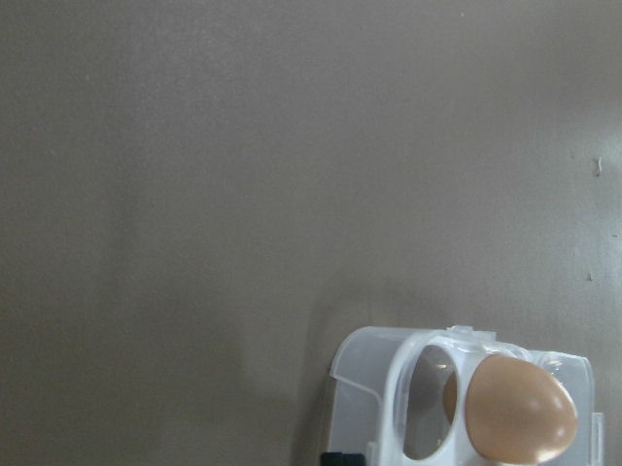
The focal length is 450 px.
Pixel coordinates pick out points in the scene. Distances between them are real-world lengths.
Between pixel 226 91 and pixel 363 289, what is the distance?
9.9cm

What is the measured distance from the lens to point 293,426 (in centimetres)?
16.8

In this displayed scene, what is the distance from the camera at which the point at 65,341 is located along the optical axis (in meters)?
0.122

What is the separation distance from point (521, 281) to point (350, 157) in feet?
0.539

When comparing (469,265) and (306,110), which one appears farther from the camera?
(469,265)

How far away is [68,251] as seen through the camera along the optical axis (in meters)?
0.123

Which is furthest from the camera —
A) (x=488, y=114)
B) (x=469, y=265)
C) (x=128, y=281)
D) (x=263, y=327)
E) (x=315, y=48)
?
(x=488, y=114)

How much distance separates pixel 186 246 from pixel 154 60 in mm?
59

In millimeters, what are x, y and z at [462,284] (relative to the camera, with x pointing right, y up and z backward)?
(82, -27, -247)

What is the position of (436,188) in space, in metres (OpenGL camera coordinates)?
(0.066, 0.025, -0.237)

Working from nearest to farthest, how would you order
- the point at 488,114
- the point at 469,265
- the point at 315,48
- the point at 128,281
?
1. the point at 128,281
2. the point at 315,48
3. the point at 469,265
4. the point at 488,114

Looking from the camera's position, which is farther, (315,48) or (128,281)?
(315,48)

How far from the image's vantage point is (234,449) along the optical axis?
0.152 meters

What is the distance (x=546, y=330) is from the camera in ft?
1.020

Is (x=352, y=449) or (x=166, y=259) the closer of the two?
(x=166, y=259)

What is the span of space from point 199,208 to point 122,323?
0.043 m

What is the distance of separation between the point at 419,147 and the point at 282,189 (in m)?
0.092

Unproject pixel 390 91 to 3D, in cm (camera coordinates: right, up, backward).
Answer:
(3.8, 6.9, -21.7)

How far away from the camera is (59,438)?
0.391ft

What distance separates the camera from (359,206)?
19.8cm

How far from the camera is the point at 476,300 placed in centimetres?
25.5

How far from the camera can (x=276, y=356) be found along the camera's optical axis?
0.165 meters

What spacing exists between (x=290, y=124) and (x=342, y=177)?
0.033 meters
